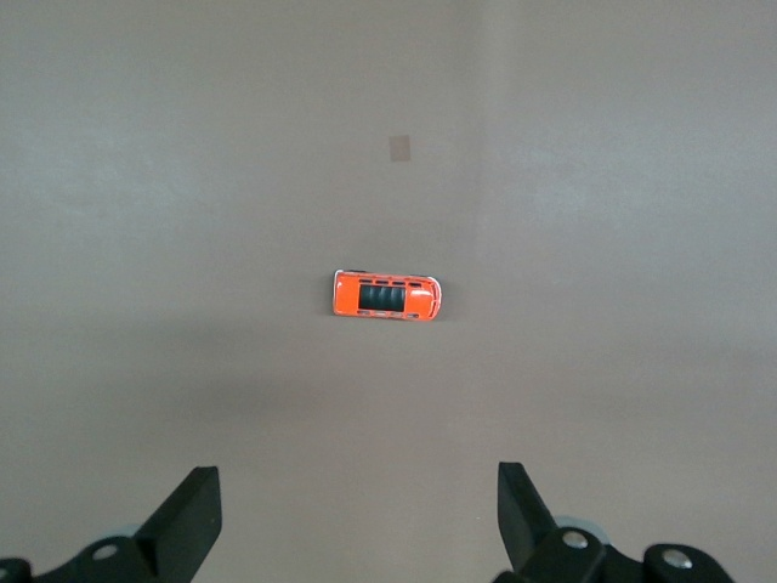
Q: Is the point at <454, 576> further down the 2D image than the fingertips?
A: Yes.
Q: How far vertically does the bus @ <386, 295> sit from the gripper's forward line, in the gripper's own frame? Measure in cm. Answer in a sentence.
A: In the eye-in-hand camera, the up/down gap between the gripper's aim and the bus @ <386, 295> is 3.3 cm up.
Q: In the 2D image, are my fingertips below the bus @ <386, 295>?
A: Yes.
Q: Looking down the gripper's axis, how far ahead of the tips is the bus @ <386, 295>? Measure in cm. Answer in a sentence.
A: Measured along the approach axis, the fingertips are short of the bus @ <386, 295> by 35.1 cm.
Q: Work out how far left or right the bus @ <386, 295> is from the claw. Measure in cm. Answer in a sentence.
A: I need to move sideways to line up with the bus @ <386, 295>, and the move is 0.4 cm to the right.
